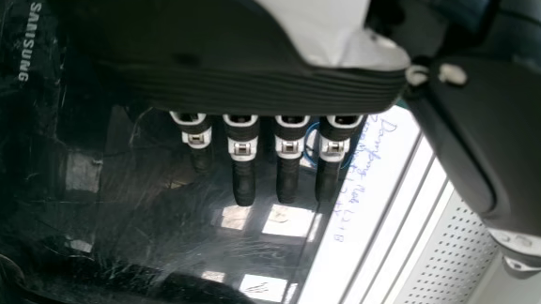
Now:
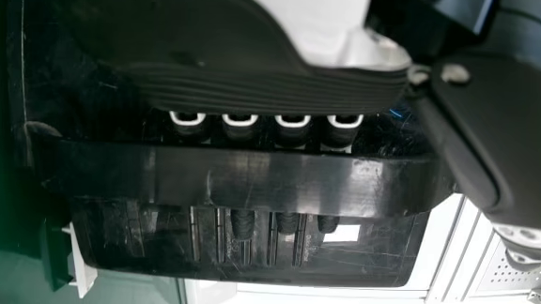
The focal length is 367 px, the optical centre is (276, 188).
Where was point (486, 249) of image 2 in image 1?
out of view
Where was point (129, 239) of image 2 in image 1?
out of view
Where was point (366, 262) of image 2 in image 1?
out of view
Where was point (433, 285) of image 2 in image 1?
out of view
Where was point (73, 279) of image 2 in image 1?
out of view
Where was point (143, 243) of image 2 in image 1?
out of view
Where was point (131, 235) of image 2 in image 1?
out of view
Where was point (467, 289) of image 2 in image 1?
out of view
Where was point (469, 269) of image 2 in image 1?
out of view
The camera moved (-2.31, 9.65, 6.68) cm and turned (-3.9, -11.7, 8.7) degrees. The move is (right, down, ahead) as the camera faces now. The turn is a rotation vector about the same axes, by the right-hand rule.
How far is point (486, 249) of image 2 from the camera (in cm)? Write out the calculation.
Match in image 1: out of view, so can't triangulate
Estimated depth ≈ 63.8 cm
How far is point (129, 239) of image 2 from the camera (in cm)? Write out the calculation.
Match in image 1: out of view, so can't triangulate
Estimated depth ≈ 22.0 cm
